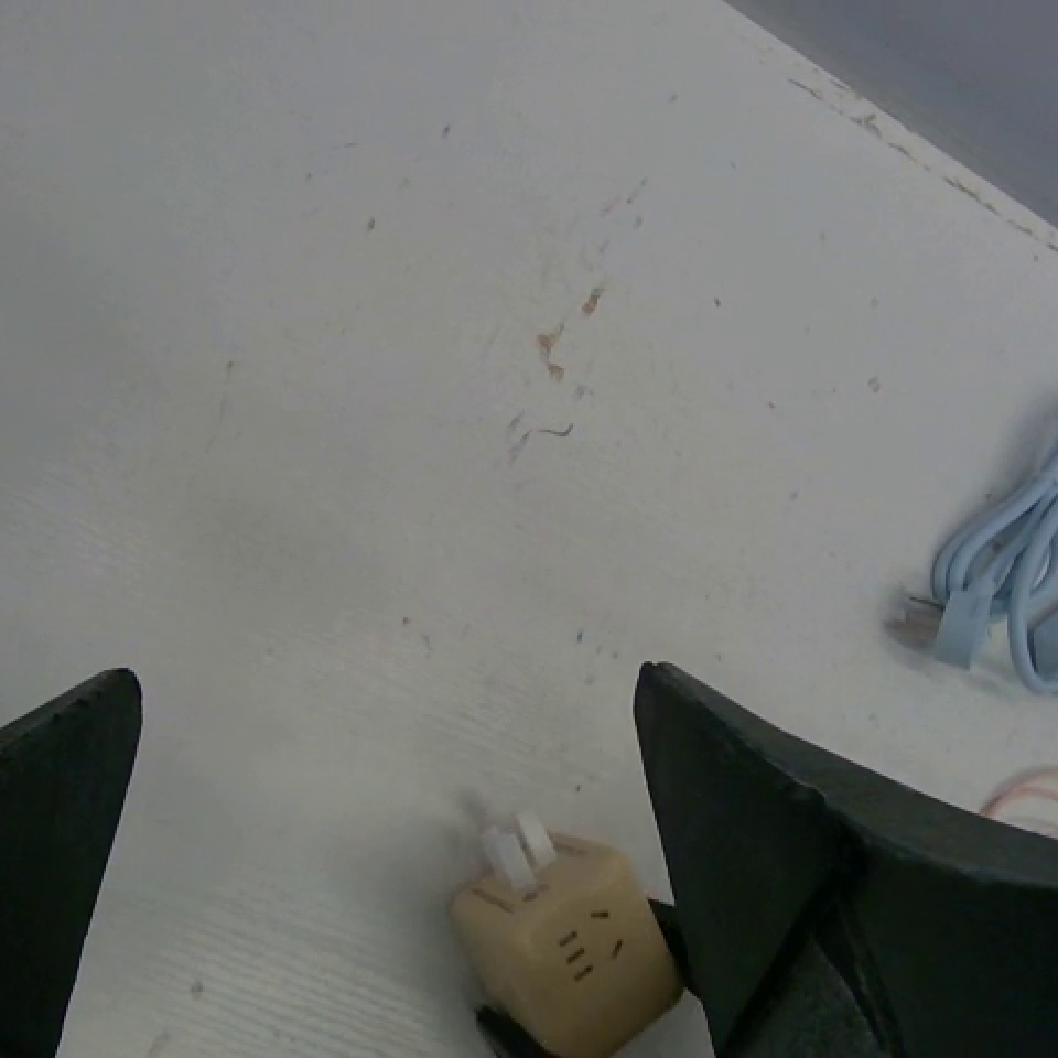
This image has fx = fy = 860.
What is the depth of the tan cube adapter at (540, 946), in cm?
30.4
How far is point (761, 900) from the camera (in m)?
0.096
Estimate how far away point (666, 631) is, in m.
0.382
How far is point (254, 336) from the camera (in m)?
0.348
